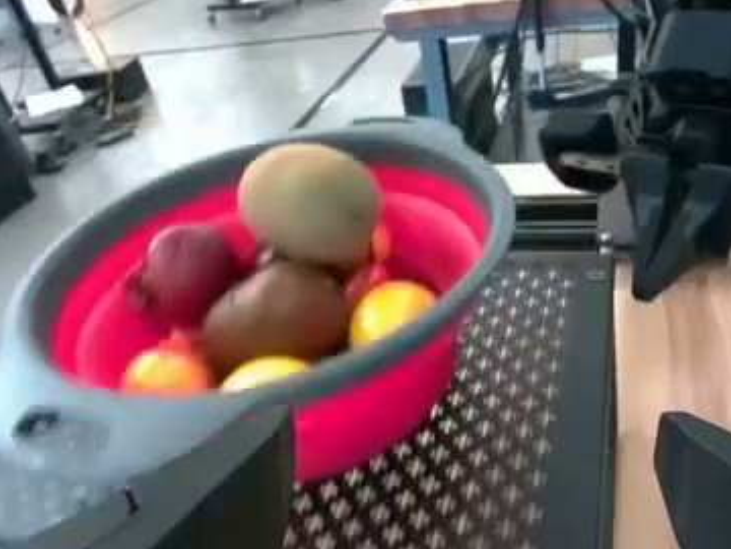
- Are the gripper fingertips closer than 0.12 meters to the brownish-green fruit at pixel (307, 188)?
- no
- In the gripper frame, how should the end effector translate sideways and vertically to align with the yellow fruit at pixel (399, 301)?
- 0.021 meters to the left; 0.027 meters down
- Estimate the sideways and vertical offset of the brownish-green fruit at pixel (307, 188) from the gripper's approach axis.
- 0.059 meters to the left; 0.020 meters up
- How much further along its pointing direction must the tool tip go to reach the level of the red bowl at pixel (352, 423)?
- 0.112 meters
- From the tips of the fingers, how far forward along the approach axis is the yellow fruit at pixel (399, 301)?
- 0.176 meters
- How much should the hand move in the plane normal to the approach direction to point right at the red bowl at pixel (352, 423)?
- 0.036 meters to the left; 0.053 meters down
